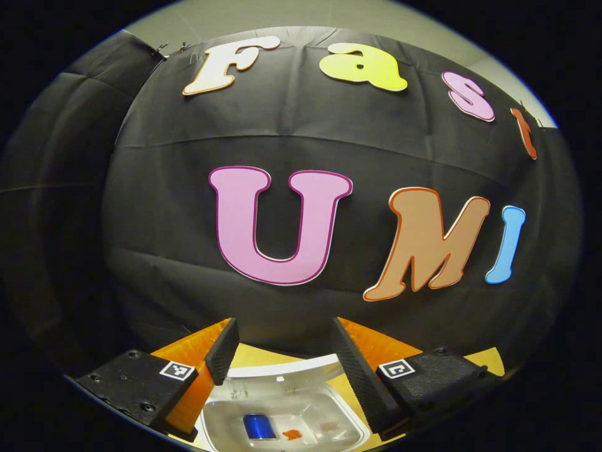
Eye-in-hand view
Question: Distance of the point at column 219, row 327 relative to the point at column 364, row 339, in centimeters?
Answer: Roughly 10.8 cm

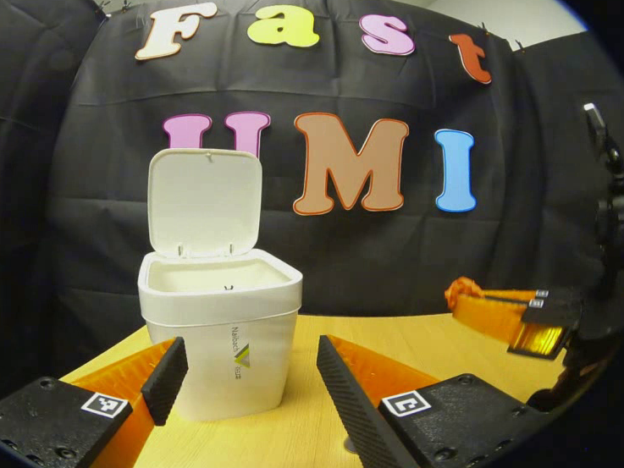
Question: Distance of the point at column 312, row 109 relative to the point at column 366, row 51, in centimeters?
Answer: Roughly 30.7 cm

